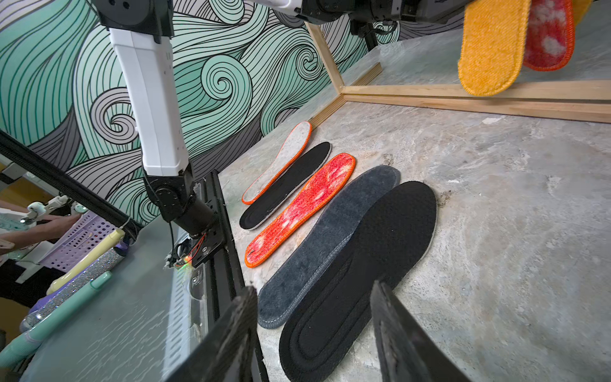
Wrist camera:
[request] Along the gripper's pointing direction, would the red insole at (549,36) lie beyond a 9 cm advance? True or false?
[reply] true
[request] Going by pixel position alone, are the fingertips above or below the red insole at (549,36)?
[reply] below
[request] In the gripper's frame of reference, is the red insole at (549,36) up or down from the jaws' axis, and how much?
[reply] up 12.5 cm
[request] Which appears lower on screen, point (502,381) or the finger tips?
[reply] point (502,381)
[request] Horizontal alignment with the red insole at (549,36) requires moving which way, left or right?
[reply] right
